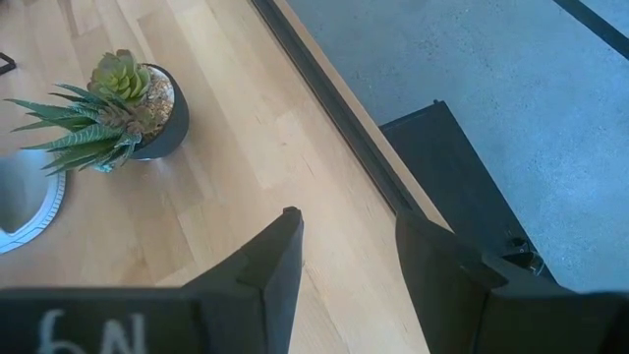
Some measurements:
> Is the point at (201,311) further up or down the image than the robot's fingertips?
down
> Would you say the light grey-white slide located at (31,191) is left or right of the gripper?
left
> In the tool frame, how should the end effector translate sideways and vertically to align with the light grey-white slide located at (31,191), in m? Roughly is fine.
0.34 to the left / 0.09 down
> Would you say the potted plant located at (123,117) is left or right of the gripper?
left
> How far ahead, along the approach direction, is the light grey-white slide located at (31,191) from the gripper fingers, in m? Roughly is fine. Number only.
0.24
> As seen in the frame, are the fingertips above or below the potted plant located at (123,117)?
below
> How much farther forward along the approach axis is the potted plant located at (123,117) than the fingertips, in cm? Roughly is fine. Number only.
18
